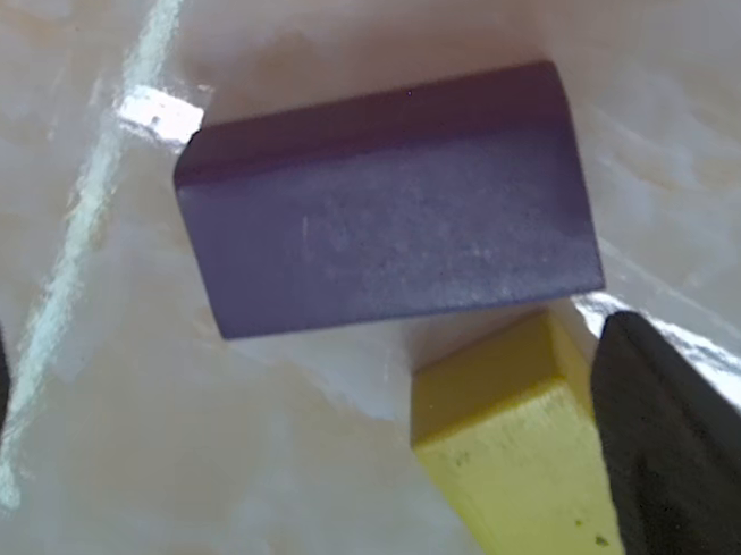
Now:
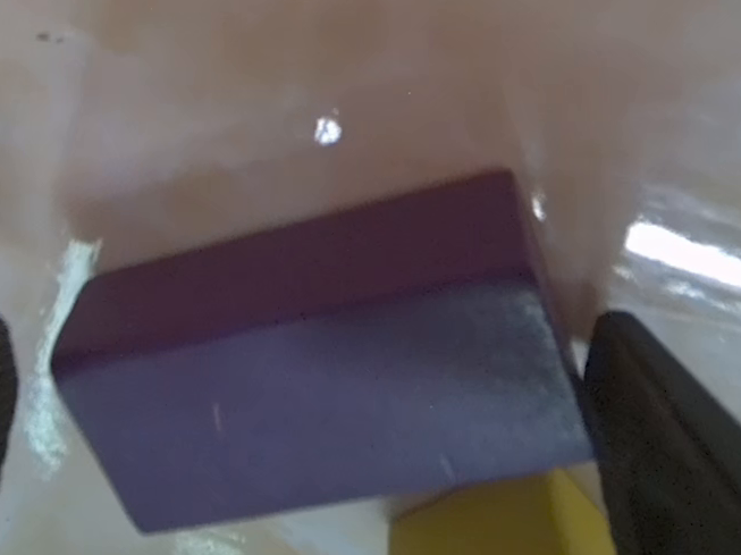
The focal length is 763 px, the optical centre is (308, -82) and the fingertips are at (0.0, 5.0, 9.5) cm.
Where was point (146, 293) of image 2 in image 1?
[245, 137]
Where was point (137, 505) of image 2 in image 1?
[222, 312]
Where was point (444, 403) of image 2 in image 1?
[487, 237]
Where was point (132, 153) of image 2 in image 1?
[235, 24]
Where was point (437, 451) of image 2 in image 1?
[475, 277]
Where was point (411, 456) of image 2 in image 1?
[454, 281]
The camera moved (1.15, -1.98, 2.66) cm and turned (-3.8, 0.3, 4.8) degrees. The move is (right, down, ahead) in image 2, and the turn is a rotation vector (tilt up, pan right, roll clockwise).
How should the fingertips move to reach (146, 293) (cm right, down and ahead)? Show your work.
In image 1: (245, 137)
Lens distortion: small
Corrected for the turn = (245, 137) rotated by (3.8, -0.3, -4.8) degrees = (258, 88)
Shift in y = 88 - 293 = -205 px
Pixels from centre = 88 - (-82) = 170 px
Depth = (focal length * move down - pixels from centre * move ahead) / shift = (763 * (-1.98) - 170 * 2.66) / (-205) = (-1510.74 - 452.2) / (-205) = -1962.94 / (-205) = 9.6 cm
Right of the camera ≈ -2.0 cm
Down from the camera ≈ 4.4 cm
From the fingertips = (right, down, depth) - fingertips = (-2.0, 4.4, 9.6) - (0.0, 5.0, 9.5) = (-2.0, -0.6, 0.1) cm
Between the fingers? maybe
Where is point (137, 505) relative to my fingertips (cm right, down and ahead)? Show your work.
In image 1: (222, 312)
Lens distortion: small
Corrected for the turn = (222, 312) rotated by (3.8, -0.3, -4.8) degrees = (251, 256)
Shift in y = 256 - 505 = -249 px
Pixels from centre = 256 - (-82) = 338 px
Depth = (focal length * move down - pixels from centre * move ahead) / shift = (763 * (-1.98) - 338 * 2.66) / (-249) = (-1510.74 - 899.08) / (-249) = -2409.82 / (-249) = 9.7 cm
Right of the camera ≈ -2.2 cm
Down from the camera ≈ 7.0 cm
From the fingertips = (right, down, depth) - fingertips = (-2.2, 7.0, 9.7) - (0.0, 5.0, 9.5) = (-2.2, 2.0, 0.2) cm
Between the fingers? maybe
